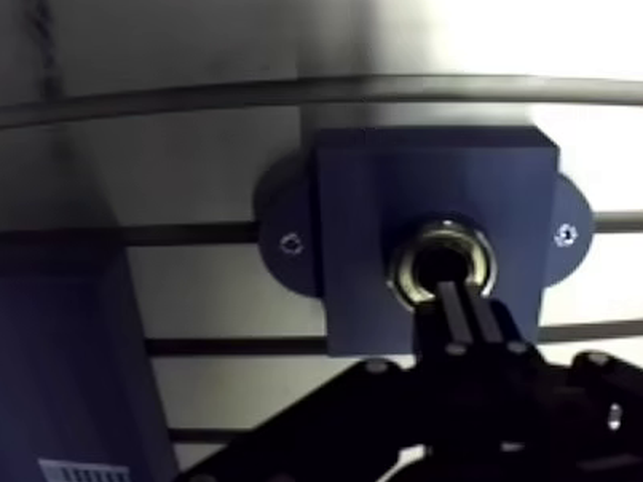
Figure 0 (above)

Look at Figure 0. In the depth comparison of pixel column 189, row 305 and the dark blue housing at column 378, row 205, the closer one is the dark blue housing at column 378, row 205.
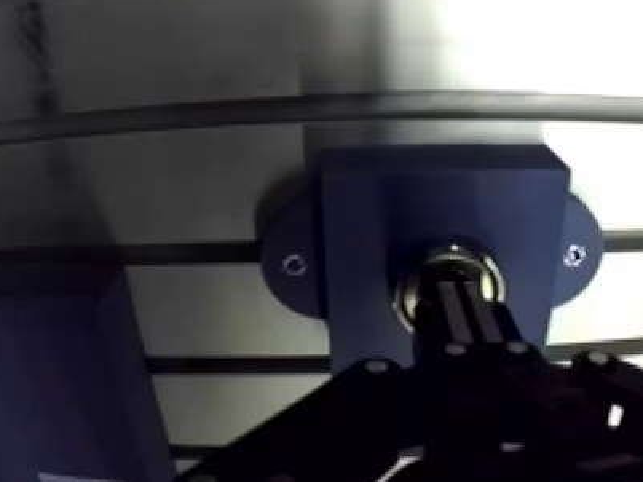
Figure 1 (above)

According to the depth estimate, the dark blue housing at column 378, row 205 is 18 cm from the camera.
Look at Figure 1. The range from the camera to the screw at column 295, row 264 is 20 cm.
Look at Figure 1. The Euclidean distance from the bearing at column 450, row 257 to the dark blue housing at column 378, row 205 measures 3 cm.
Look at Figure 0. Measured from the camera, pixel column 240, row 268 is 23 cm away.
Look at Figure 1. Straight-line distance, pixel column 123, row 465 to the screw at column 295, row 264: 14 cm.
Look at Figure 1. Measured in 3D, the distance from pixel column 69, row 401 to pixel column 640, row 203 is 24 cm.
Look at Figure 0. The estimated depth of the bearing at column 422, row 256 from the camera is 19 cm.
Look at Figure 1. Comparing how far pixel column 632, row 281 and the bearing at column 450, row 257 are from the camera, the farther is pixel column 632, row 281.
